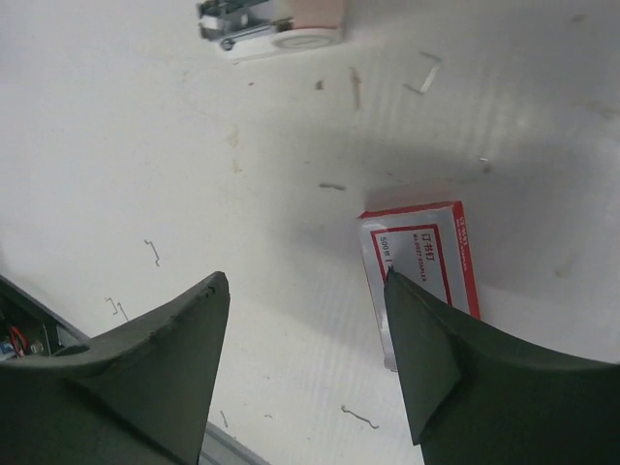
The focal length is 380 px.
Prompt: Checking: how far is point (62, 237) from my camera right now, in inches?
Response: 12 inches.

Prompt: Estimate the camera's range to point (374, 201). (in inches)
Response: 6 inches.

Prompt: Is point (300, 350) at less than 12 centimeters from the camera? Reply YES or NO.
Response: NO.

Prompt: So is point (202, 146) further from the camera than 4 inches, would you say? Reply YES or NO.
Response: YES.

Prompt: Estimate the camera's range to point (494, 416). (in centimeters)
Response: 6 centimeters.

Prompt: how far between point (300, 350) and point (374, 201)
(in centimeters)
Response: 9 centimeters.

